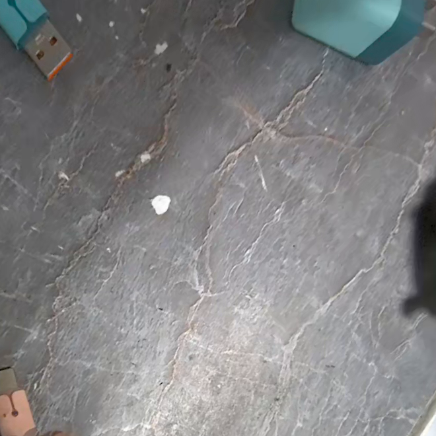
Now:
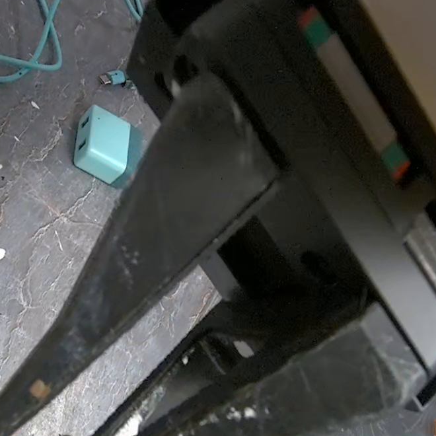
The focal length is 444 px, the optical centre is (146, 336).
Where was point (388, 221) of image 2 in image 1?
moved
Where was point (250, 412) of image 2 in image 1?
moved
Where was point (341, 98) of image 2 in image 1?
moved
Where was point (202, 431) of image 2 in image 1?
moved
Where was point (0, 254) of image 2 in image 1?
[162, 204]
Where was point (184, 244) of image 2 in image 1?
moved
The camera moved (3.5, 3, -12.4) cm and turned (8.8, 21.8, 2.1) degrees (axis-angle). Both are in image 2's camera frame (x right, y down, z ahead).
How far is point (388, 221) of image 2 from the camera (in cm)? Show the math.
In image 1: it moved, so can't triangulate
Estimated depth ≈ 8.2 cm
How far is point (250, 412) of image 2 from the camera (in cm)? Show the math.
In image 1: it moved, so can't triangulate
Estimated depth ≈ 9.9 cm
